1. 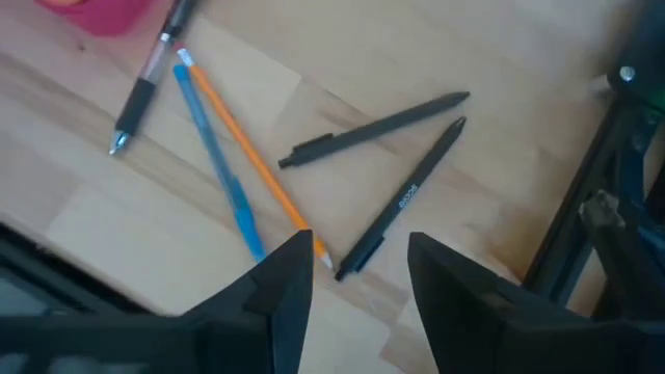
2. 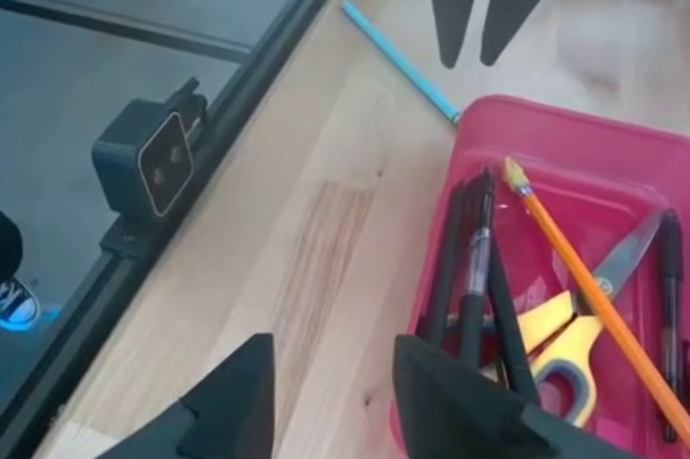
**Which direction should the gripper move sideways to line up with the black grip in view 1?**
Left.

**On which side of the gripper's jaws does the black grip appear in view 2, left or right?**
Right.

